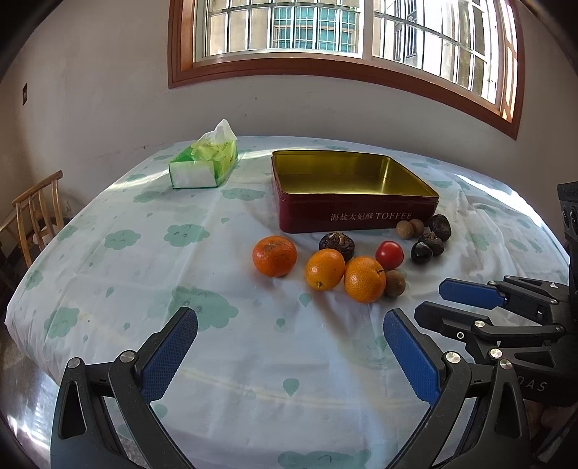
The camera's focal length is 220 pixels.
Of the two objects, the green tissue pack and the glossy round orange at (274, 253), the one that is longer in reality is the green tissue pack.
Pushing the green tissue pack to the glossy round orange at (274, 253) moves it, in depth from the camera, closer
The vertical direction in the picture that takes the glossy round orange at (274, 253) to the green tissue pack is up.
